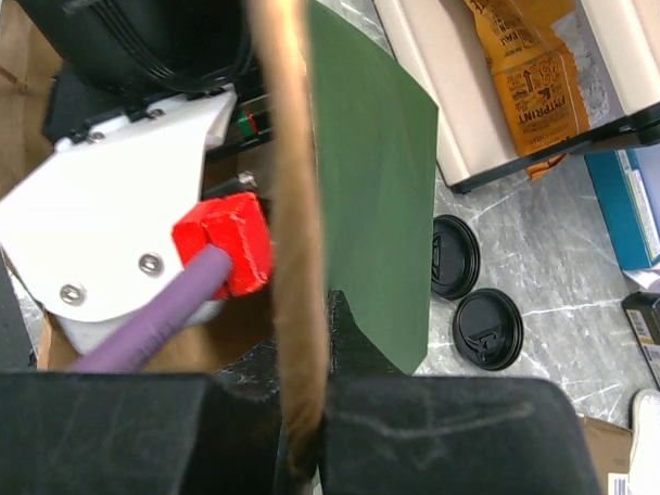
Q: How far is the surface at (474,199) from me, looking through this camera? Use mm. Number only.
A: 506
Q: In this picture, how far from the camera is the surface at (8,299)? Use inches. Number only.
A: 12.8
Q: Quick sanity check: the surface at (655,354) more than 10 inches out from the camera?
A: Yep.
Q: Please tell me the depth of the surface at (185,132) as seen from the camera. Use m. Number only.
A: 0.121
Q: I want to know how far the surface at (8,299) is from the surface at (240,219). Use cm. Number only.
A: 31.8
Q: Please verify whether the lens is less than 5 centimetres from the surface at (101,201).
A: Nope.
